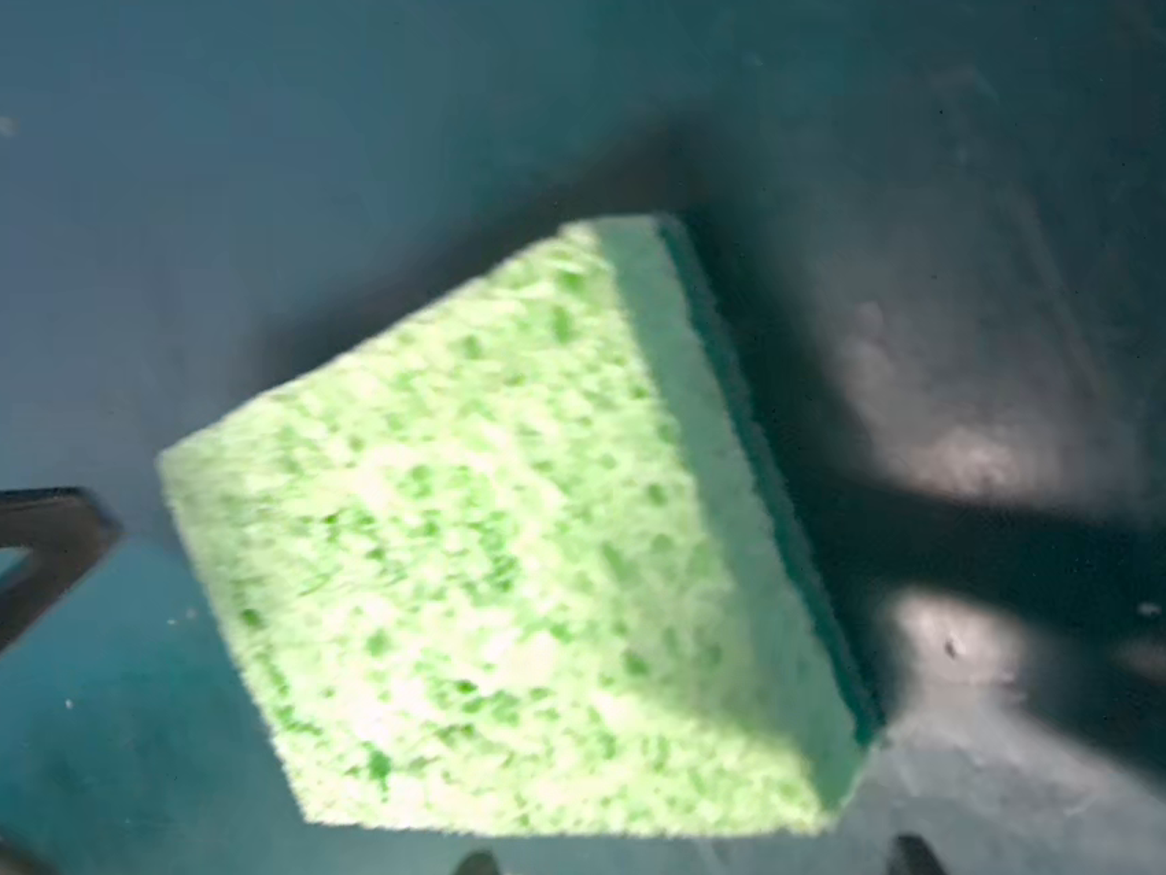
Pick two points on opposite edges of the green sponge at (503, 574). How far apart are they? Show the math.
Physical size ≈ 6.9 cm
Edges: (405, 321), (604, 832)
Apparent size = √((604 − 405)² + (832 − 321)²) = 548 px
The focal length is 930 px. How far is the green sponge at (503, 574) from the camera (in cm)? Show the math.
Distance = focal length × physical size ÷ apparent size = 930 × 6.9 ÷ 548 = 11.7 cm
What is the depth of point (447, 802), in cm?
14.3
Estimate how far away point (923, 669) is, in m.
0.113
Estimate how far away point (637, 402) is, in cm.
10.4
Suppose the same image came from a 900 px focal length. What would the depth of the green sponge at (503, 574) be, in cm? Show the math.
Distance = focal length × physical size ÷ apparent size = 900 × 6.9 ÷ 548 = 11.3 cm
